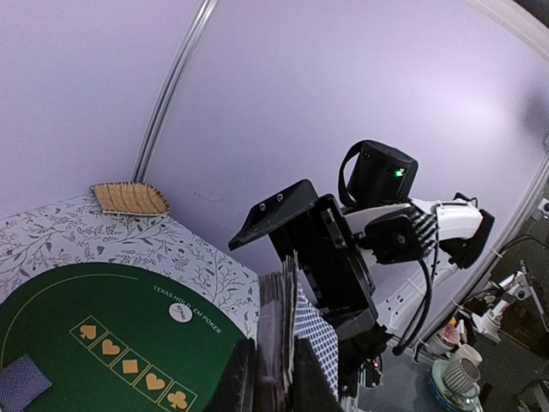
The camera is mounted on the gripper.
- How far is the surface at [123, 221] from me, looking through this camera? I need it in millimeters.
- 683 millimeters
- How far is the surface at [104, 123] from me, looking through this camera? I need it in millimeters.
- 633 millimeters
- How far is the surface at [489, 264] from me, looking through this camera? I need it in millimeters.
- 627 millimeters
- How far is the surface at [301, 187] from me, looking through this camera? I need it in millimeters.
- 226 millimeters
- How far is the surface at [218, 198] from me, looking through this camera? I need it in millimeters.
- 830 millimeters
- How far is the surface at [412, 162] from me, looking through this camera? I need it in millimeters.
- 284 millimeters
